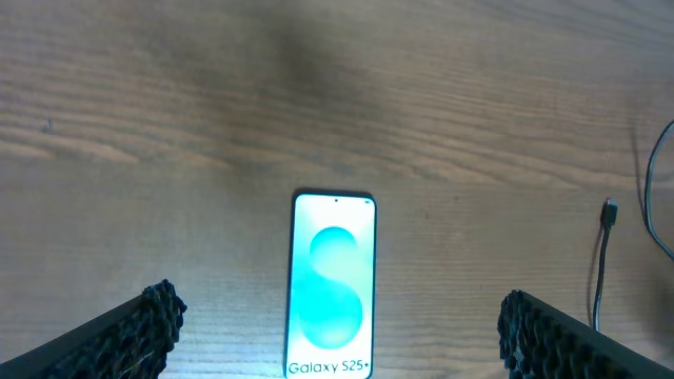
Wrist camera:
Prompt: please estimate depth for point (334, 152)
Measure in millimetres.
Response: The depth is 316 millimetres.

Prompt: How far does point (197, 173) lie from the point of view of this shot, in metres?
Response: Maybe 0.28 metres.

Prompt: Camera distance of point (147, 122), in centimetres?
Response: 28 centimetres from the camera.

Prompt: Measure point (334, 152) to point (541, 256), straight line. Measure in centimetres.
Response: approx 24 centimetres

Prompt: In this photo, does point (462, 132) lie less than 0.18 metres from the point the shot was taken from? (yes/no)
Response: no

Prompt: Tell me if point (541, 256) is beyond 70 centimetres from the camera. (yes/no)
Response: no

